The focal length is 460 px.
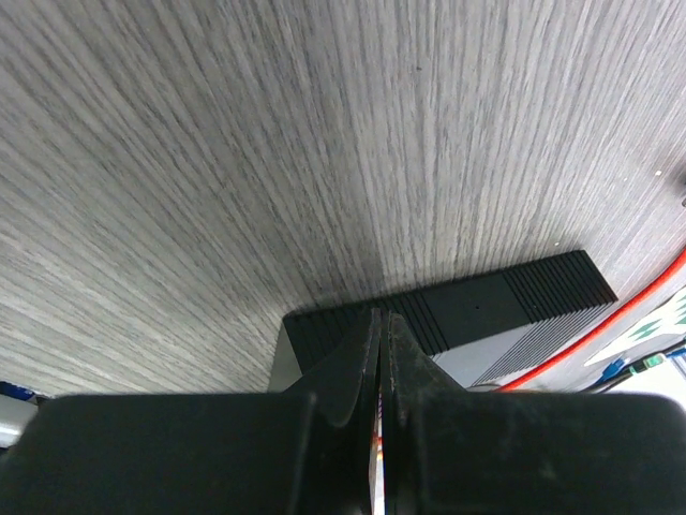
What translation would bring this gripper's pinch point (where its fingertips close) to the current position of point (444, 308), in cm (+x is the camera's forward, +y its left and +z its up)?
(1.9, -2.7, 0.0)

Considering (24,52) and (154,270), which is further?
(154,270)

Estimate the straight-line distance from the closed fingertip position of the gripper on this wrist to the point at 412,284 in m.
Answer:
0.024

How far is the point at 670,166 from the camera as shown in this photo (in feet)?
0.542

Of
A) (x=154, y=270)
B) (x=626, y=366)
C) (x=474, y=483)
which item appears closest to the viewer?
(x=474, y=483)

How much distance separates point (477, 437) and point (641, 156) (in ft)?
0.520

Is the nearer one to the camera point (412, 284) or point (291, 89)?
point (291, 89)

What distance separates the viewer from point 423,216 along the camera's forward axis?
0.132 m

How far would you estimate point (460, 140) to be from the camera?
11.0 centimetres

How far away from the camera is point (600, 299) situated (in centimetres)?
18.6

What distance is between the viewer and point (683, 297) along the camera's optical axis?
1.331ft

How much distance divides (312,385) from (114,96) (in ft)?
0.186

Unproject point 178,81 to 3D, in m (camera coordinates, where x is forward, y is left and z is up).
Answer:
(0.075, 0.026, 0.028)

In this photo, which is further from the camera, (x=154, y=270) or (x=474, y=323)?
(x=474, y=323)

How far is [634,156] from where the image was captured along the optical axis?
0.148m

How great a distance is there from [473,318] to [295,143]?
0.344 feet

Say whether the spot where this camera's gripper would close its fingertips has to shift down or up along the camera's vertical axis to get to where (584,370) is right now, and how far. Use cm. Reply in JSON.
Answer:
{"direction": "down", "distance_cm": 12.0}

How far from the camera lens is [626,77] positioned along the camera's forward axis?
0.112 meters

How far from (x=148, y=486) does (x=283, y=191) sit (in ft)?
0.256

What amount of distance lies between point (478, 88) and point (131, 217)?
7.6cm

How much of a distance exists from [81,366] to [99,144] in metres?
0.077

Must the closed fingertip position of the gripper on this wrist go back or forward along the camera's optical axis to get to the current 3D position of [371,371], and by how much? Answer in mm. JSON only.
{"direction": "back", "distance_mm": 58}

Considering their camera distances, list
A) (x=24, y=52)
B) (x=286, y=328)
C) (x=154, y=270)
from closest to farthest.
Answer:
(x=24, y=52) → (x=154, y=270) → (x=286, y=328)

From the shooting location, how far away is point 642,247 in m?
0.234

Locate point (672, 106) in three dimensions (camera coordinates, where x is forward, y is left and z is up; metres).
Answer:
(0.131, -0.100, 0.046)

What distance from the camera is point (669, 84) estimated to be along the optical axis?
0.121m

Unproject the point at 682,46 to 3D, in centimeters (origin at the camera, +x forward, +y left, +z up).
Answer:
(11.0, -8.7, 5.4)
